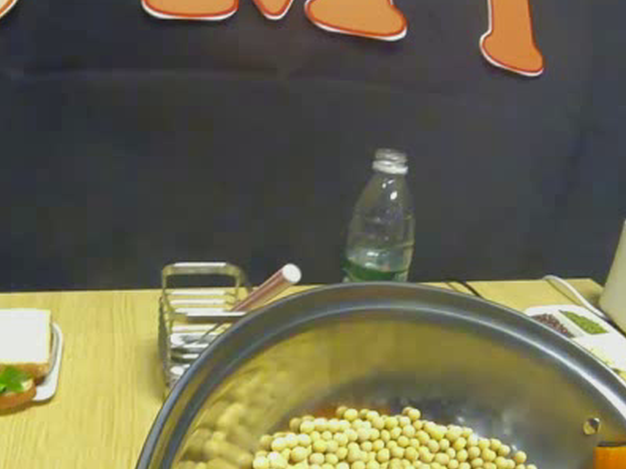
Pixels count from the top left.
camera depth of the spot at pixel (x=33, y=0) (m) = 0.515
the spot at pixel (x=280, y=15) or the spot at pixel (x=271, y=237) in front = spot at pixel (x=280, y=15)
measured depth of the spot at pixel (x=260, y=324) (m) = 0.198
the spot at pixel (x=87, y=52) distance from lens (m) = 0.556
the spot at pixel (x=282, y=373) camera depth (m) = 0.219
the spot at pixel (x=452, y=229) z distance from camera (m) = 0.804
